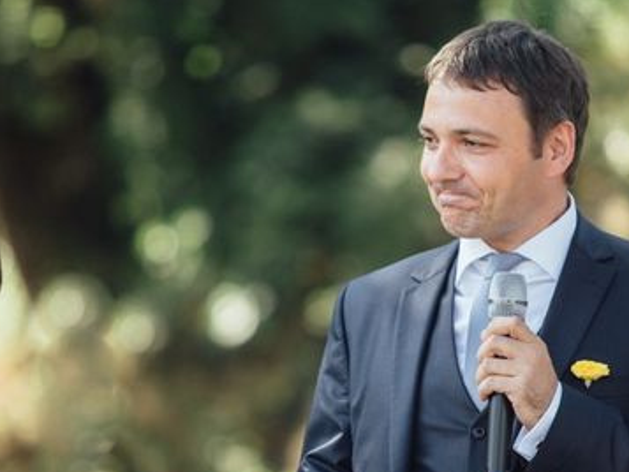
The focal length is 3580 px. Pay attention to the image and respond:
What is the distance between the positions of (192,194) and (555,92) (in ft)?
69.4

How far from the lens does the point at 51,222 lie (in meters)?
30.9

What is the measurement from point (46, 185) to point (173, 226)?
2780 millimetres

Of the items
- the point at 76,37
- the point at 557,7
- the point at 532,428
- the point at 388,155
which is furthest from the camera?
the point at 76,37

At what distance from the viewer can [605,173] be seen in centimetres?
2028

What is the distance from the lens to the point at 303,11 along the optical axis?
2691cm

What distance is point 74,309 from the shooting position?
28195 mm

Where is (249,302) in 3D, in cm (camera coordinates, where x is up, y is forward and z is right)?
(-49, 2658, -48)

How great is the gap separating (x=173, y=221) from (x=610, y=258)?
21.7m

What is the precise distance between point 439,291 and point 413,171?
16535 millimetres

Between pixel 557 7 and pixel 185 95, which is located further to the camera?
pixel 185 95

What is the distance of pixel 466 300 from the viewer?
7.13 meters

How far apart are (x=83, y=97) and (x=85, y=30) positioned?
4.82ft

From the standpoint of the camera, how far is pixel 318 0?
26912mm

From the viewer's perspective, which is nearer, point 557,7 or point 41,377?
point 557,7

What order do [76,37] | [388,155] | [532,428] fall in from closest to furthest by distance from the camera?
[532,428], [388,155], [76,37]

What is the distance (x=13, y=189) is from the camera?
30.6 metres

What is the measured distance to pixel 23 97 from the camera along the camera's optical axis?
2995 cm

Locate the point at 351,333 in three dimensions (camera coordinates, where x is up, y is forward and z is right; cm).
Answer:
(-20, 736, 8)

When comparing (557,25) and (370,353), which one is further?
(557,25)

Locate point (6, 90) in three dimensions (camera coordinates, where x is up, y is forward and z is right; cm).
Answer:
(121, 2981, -256)

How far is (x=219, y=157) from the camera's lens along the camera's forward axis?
92.1 ft

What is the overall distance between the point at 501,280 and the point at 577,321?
0.34 meters
